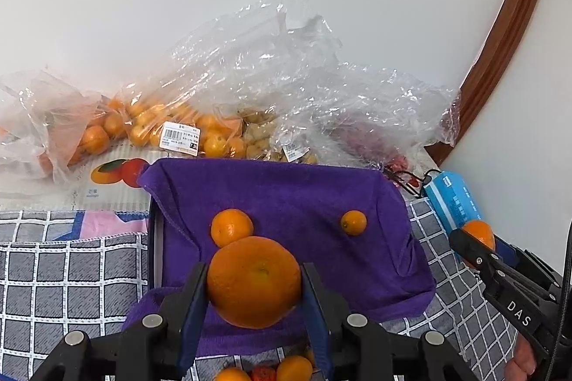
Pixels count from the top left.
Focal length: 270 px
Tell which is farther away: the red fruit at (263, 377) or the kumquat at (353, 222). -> The kumquat
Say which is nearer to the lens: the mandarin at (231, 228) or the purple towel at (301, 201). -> The mandarin
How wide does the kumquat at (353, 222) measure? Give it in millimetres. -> 33 millimetres
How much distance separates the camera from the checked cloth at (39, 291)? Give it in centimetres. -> 20.0 centimetres
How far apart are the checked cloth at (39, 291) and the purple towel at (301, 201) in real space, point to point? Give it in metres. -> 0.333 metres
